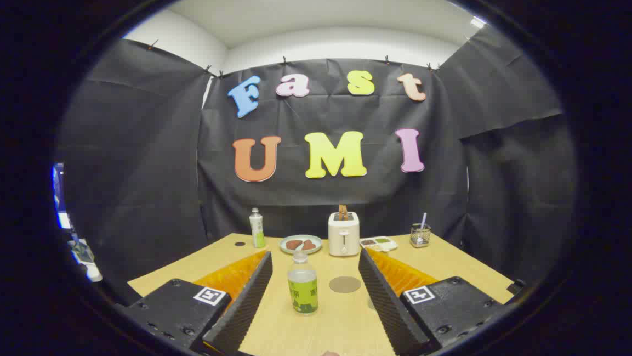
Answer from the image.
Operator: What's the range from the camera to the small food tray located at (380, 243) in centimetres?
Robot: 69.1 cm from the camera.
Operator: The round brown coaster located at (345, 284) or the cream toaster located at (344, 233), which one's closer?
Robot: The closer one is the round brown coaster.
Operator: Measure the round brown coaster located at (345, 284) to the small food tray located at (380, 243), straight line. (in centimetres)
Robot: ~33.7 cm
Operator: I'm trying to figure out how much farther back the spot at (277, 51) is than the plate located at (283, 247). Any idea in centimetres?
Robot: Roughly 38.6 cm farther from the camera.
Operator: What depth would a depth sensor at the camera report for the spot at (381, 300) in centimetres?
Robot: I'd estimate 7.6 cm.
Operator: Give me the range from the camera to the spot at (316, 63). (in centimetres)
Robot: Maybe 106.7 cm.
